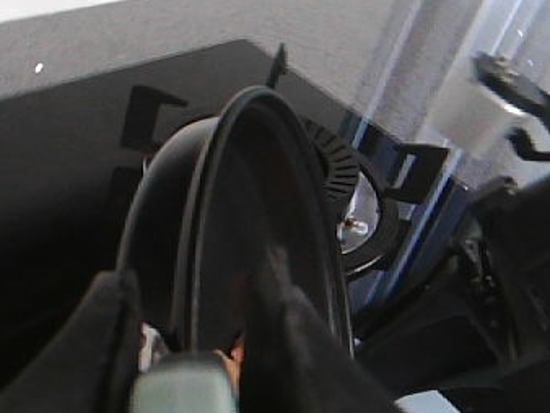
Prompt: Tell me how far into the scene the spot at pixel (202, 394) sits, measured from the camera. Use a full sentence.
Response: Looking through the camera, the spot at pixel (202, 394) is about 9.2 centimeters away.

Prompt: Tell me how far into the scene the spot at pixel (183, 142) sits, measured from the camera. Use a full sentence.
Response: Looking through the camera, the spot at pixel (183, 142) is about 17.4 centimeters away.

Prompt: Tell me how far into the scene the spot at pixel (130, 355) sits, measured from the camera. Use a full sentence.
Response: Looking through the camera, the spot at pixel (130, 355) is about 10.3 centimeters away.

